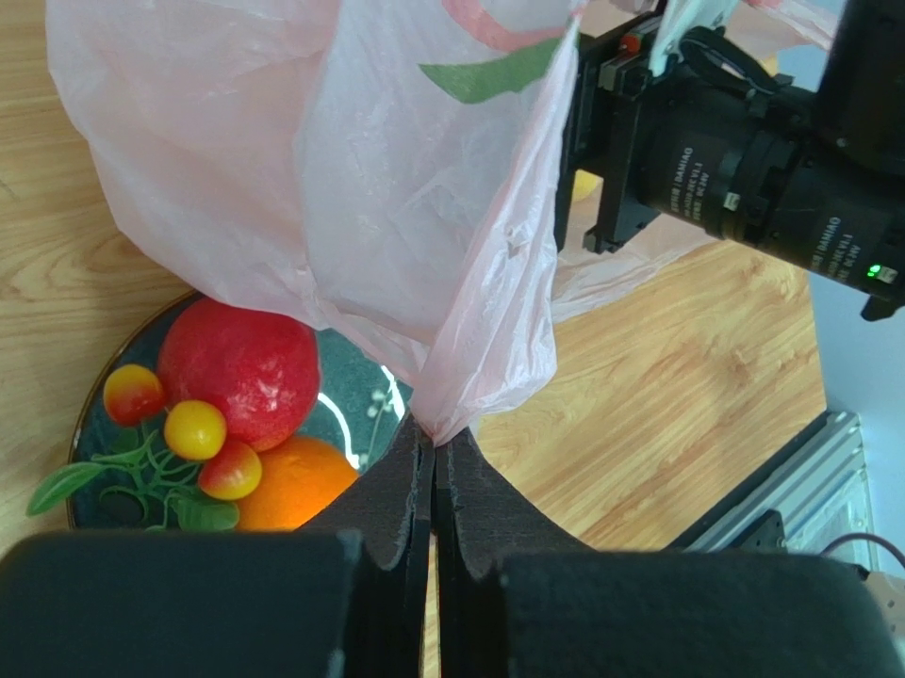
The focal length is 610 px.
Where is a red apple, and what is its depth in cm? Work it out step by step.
Location: (238, 354)
Edges: (166, 336), (315, 402)
Apparent size = √((315 - 166)² + (402 - 336)²) = 163 px
Physical size ≈ 7.3 cm
Distance = focal length · physical size / apparent size = 610 · 7.3 / 163 = 27.3 cm
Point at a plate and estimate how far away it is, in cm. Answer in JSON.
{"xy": [356, 412], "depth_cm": 37.3}
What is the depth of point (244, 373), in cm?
26.4
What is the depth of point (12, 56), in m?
0.278
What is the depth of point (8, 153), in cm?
27.9
